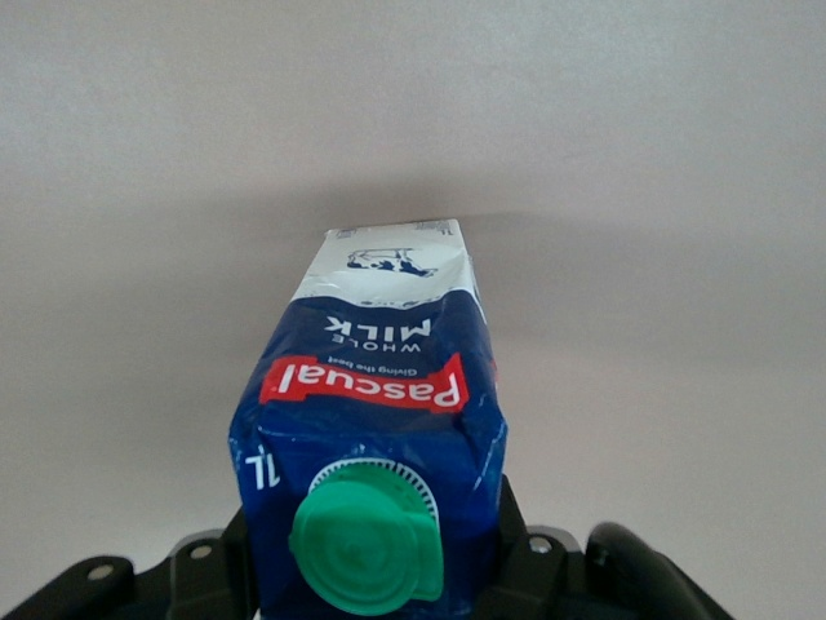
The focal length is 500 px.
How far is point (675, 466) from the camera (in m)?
0.377
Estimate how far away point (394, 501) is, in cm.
10.8
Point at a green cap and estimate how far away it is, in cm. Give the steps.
Pixel: (367, 541)
Edge pixels: (295, 559), (434, 520)
Size in the image = sqrt((434 - 295)^2 + (559 - 520)^2) = 144 px
Real size ≈ 3.3 cm
Distance from the camera = focal length * real size / size in the image = 500 * 3.3 / 144 = 11.5 cm
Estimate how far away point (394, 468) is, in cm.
11.3
